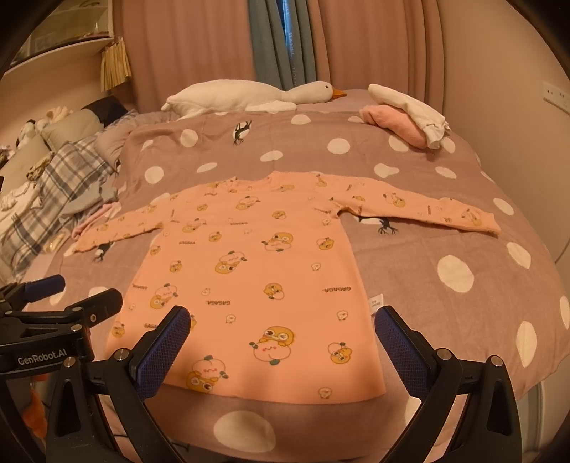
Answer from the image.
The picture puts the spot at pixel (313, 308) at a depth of 9.9 inches.
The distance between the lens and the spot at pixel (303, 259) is 12.1 inches.
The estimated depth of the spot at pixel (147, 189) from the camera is 22.6 inches.
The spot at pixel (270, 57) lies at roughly 38.9 inches from the camera.
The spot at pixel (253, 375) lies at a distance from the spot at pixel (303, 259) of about 6.7 inches.
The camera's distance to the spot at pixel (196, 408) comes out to 6.7 inches.
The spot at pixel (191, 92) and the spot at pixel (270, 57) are 27.1 inches apart.
